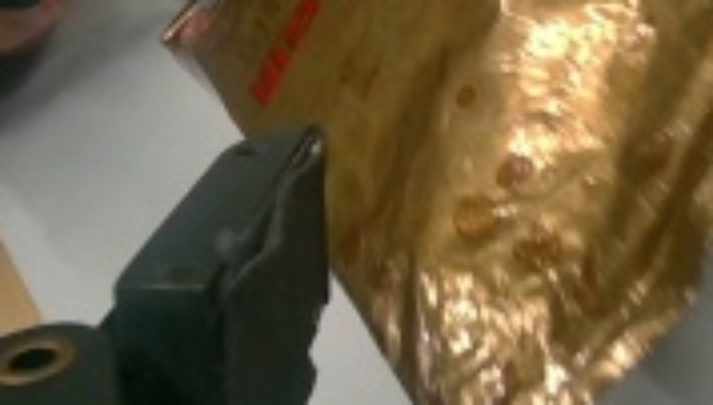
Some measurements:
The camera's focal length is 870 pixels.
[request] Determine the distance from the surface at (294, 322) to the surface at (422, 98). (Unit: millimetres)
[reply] 53 mm.
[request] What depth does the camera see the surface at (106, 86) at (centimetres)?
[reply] 28.5 cm.
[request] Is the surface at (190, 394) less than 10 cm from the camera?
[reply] Yes.
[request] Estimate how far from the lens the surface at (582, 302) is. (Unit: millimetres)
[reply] 107 mm.
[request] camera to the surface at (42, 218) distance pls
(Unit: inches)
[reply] 11.1 in.
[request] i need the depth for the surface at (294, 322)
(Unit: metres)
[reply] 0.089 m.
